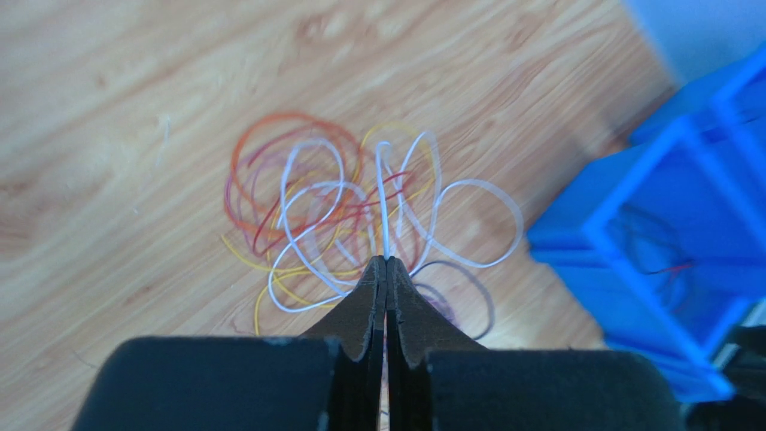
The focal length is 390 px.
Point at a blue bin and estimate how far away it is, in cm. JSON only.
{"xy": [653, 213], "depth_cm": 43.8}
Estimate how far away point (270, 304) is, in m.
0.349
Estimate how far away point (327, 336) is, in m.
0.076
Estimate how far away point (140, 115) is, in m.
0.334
